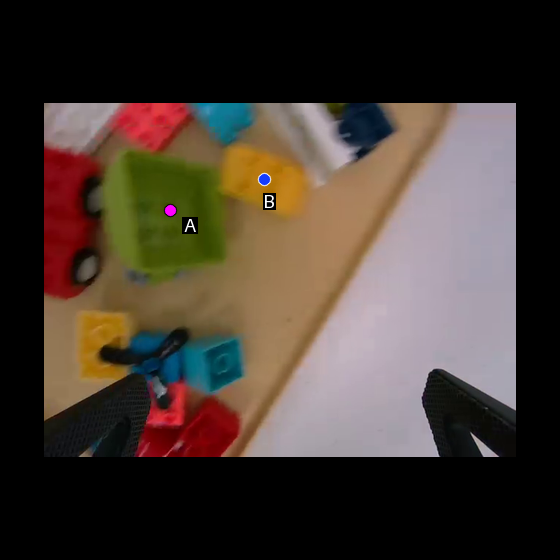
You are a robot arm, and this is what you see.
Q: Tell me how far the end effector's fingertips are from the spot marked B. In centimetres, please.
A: 14.1 cm
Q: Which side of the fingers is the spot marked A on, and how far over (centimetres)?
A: 7.1 cm left
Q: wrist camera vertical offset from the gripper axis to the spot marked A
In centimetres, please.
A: 3.6 cm up
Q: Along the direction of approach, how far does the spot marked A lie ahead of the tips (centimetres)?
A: 10.5 cm
